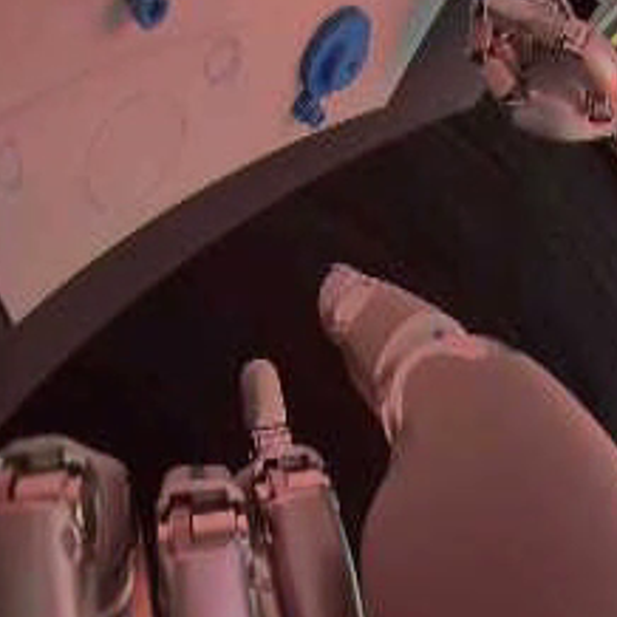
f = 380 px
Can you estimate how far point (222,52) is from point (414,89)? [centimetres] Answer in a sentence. It's about 33.7 centimetres.
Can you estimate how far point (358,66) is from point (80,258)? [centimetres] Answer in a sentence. It's about 22.2 centimetres.
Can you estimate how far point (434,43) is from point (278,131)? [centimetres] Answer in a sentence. It's about 22.5 centimetres.
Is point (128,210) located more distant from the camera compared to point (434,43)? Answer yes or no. no
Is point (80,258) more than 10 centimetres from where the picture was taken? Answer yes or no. yes
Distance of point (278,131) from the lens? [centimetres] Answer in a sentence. Point (278,131) sits about 31.2 centimetres away.
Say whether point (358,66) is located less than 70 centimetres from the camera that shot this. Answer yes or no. yes
